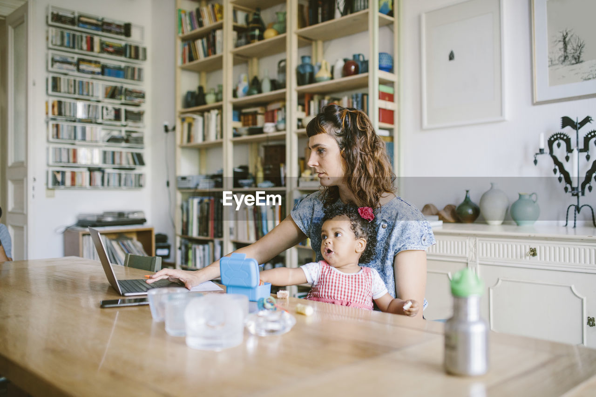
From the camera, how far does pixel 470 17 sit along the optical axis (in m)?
3.00

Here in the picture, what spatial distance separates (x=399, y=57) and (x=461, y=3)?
51 cm

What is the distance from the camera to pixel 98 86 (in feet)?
15.3

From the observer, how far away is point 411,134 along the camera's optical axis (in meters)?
3.30

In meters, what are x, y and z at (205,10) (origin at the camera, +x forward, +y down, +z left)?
(4.39, -1.77, 0.87)

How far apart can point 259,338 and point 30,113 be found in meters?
4.10

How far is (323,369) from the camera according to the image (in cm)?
76

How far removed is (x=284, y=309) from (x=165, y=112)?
4247 mm

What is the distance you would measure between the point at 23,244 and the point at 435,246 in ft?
12.1

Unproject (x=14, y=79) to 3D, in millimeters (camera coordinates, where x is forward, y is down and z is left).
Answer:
(4441, -1139, 2708)

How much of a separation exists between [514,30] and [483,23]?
195 mm

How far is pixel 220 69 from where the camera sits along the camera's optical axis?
4707 millimetres

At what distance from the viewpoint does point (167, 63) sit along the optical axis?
5.00 meters

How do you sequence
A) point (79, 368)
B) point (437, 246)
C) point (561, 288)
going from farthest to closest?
point (437, 246), point (561, 288), point (79, 368)

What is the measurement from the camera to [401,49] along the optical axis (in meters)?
3.27

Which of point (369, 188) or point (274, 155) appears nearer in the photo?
point (369, 188)

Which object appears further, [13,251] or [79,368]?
[13,251]

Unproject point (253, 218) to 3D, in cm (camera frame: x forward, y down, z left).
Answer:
(396, 17, 38)

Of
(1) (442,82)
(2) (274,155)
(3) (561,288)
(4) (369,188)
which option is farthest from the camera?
(2) (274,155)

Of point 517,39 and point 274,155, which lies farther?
point 274,155

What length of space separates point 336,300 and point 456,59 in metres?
2.23

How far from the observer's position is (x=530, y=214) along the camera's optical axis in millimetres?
2602

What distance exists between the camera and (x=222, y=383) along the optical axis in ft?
2.30
